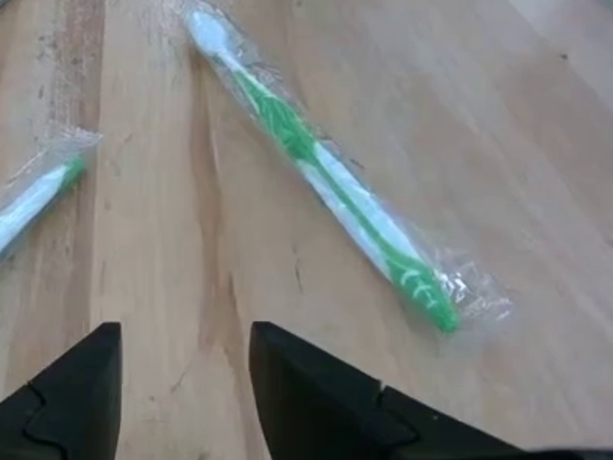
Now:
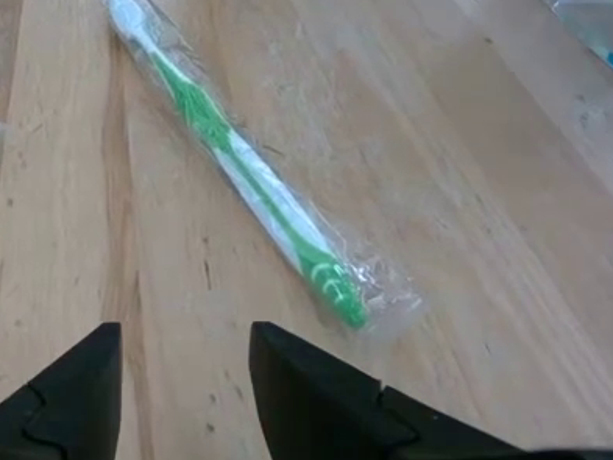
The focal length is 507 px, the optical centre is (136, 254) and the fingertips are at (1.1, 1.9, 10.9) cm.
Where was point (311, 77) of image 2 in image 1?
[386, 93]
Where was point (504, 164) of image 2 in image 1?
[589, 179]
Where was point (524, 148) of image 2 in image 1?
[610, 164]
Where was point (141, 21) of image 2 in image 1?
[223, 39]
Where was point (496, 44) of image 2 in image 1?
[572, 60]
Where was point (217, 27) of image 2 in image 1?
[291, 45]
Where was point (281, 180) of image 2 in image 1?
[368, 191]
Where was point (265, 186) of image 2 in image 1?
[354, 196]
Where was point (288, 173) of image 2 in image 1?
[373, 185]
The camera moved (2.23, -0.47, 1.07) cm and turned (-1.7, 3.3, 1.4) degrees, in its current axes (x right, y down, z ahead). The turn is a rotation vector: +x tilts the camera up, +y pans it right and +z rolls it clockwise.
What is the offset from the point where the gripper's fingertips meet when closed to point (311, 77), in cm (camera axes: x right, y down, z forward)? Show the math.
Match in image 1: (386, 93)
Lens distortion: small
Corrected for the turn = (386, 93) rotated by (1.7, -3.3, -1.4) degrees = (349, 75)
Shift in x = 349 − 311 = 38 px
Pixels from centre = 349 − 136 = 213 px
Depth = (focal length × move right − pixels from centre × move ahead) ÷ shift = (507 × 2.23 − 213 × 1.07) ÷ 38 = (1130.61 − 227.91) ÷ 38 = 902.7 ÷ 38 = 23.8 cm
Right of the camera = (x − centre x) × depth ÷ focal length = (311 − 136) × 23.8 ÷ 507 = 8.2 cm
Down from the camera = (y − centre y) × depth ÷ focal length = (77 − 254) × 23.8 ÷ 507 = -8.3 cm
From the fingertips = (right, down, depth) − fingertips = (8.2, -8.3, 23.8) − (1.1, 1.9, 10.9) = (7.1, -10.2, 12.9) cm
Is that point where the fingertips would close? no
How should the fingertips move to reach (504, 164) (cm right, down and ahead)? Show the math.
Match in image 1: (589, 179)
Lens distortion: small
Corrected for the turn = (589, 179) rotated by (1.7, -3.3, -1.4) degrees = (539, 157)
Shift in x = 539 − 504 = 35 px
Pixels from centre = 539 − 136 = 403 px
Depth = (focal length × move right − pixels from centre × move ahead) ÷ shift = (507 × 2.23 − 403 × 1.07) ÷ 35 = (1130.61 − 431.21) ÷ 35 = 699.4 ÷ 35 = 20.0 cm
Right of the camera ≈ 14.7 cm
Down from the camera ≈ -3.6 cm
From the fingertips = (right, down, depth) − fingertips = (14.7, -3.6, 20.0) − (1.1, 1.9, 10.9) = (13.6, -5.5, 9.1) cm
Is that point where the fingertips would close? no
